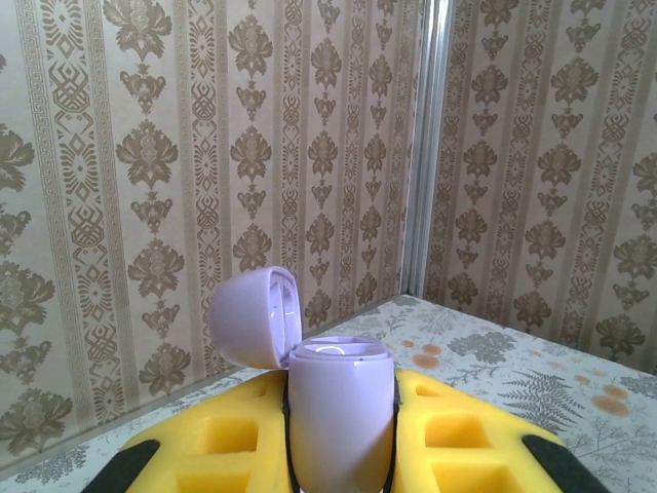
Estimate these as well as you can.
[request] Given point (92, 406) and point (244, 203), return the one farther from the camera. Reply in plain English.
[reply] It's point (244, 203).
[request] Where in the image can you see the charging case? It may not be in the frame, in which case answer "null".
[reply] (339, 411)
